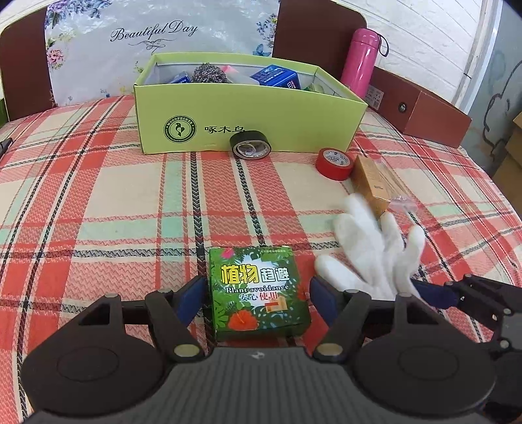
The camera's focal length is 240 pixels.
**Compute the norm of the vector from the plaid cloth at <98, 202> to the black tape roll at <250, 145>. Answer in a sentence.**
The black tape roll at <250, 145> lies at a distance from the plaid cloth of about 0.175 meters.

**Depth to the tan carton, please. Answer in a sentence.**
Seen from the camera, the tan carton lies at a depth of 0.238 meters.

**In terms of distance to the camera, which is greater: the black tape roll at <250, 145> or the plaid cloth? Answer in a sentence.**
Of the black tape roll at <250, 145> and the plaid cloth, the one with the larger depth is the black tape roll.

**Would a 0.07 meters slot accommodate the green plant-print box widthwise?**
yes

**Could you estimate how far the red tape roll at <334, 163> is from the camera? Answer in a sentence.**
The camera sees the red tape roll at <334, 163> at a depth of 0.275 meters.

